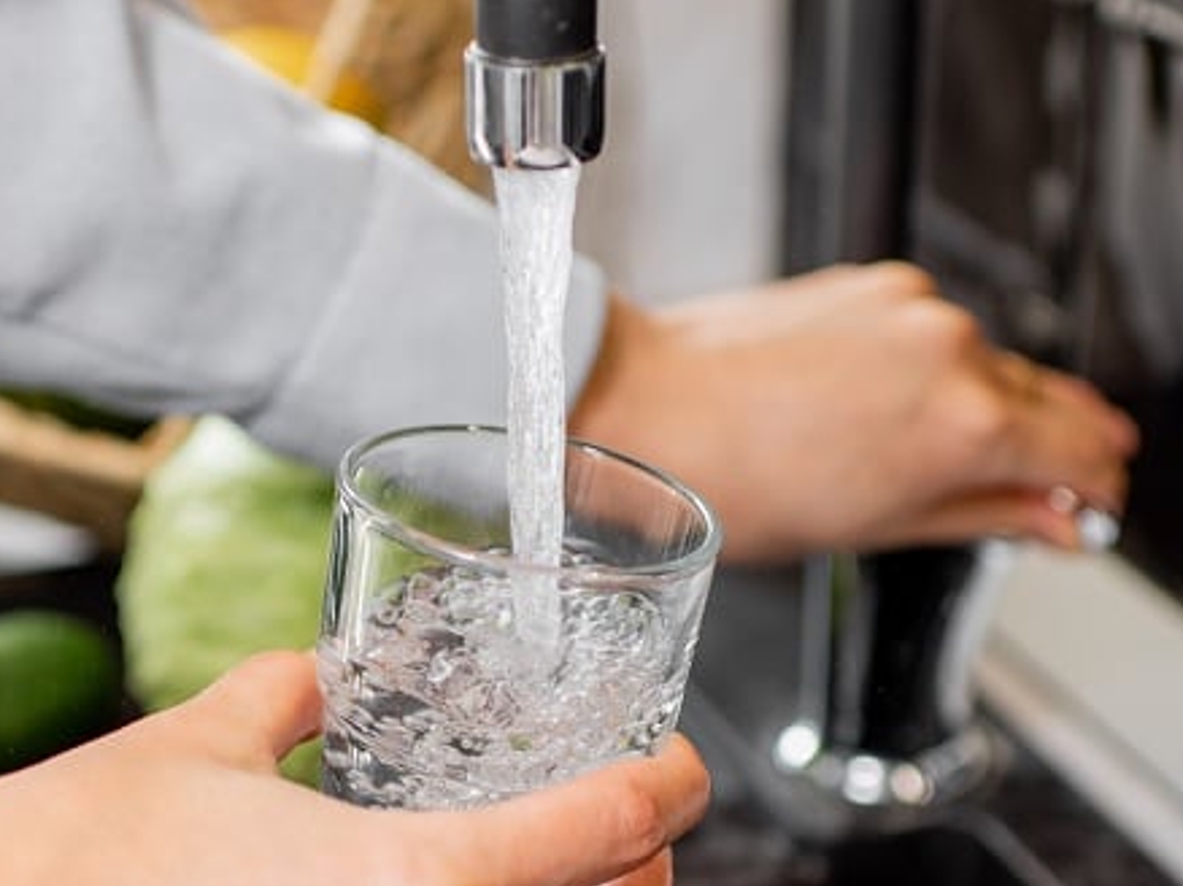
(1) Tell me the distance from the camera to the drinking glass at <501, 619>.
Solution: 33.6 in
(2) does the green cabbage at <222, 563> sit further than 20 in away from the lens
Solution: yes
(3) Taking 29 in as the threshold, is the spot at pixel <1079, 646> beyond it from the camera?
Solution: yes
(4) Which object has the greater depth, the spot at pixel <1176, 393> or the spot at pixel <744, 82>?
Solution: the spot at pixel <744, 82>
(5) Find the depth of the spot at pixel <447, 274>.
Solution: 39.6 in
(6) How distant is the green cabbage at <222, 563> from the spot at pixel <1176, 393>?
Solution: 11.3 in
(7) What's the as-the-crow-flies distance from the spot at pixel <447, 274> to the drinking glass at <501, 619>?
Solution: 6.9 in
